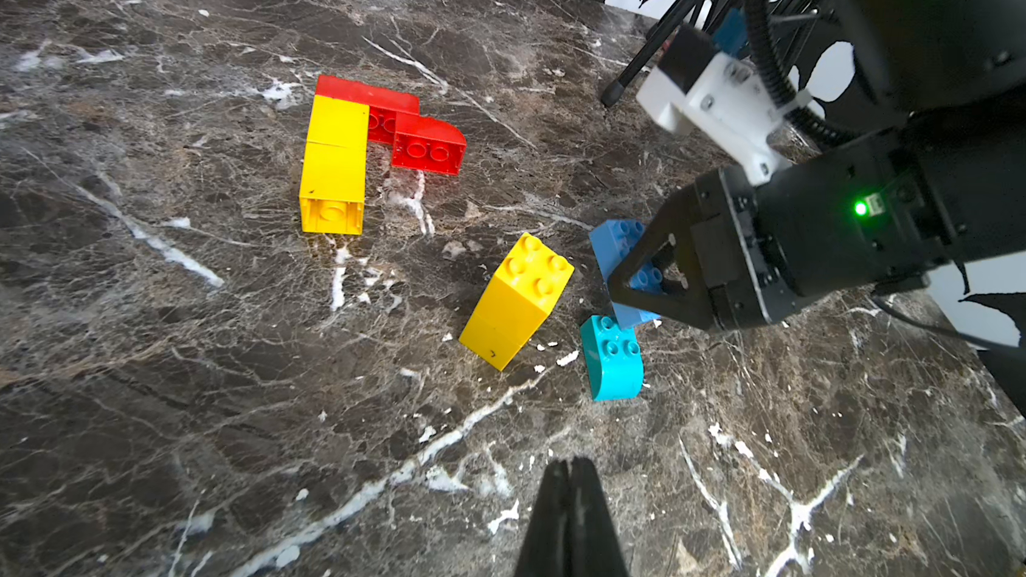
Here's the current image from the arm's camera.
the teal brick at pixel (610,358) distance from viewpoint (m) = 0.258
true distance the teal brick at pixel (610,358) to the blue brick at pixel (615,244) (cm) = 6.8
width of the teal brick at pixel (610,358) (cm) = 3.6
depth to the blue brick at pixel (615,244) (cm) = 26.0
